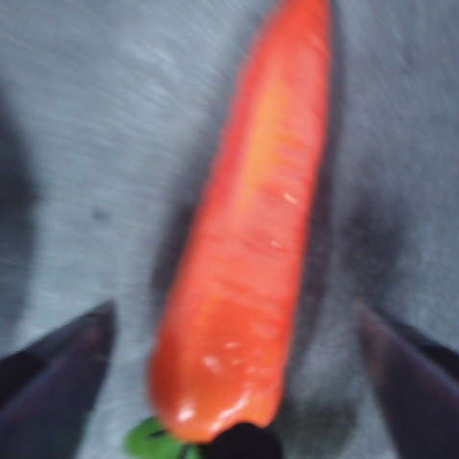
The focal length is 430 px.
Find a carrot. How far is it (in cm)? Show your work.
Position in the image: (244, 249)
Edge pixels: (195, 216), (308, 239)
Size in the image = √((308 - 195)² + (239 - 216)²) = 115 px
Actual size ≈ 3.4 cm
Depth = focal length · actual size / size in the image = 430 · 3.4 / 115 = 12.7 cm
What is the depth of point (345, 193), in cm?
14.3
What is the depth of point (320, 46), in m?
0.130
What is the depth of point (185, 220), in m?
0.150
